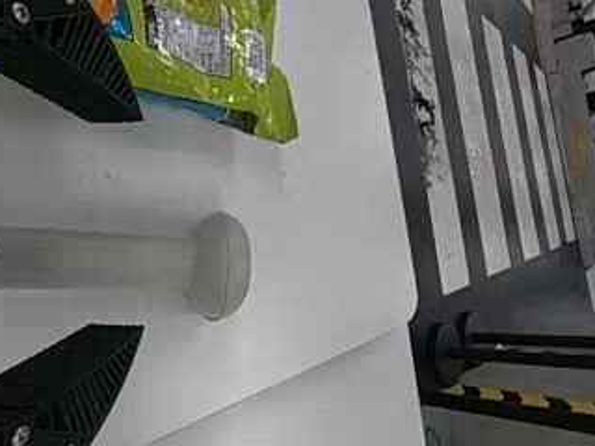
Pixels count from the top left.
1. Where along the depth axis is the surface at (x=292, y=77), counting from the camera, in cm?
~41.3 cm
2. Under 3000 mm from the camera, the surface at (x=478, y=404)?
yes
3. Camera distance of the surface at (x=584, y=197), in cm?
~572.1 cm
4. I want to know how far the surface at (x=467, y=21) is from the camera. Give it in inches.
~132.5 in
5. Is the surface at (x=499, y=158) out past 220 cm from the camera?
yes
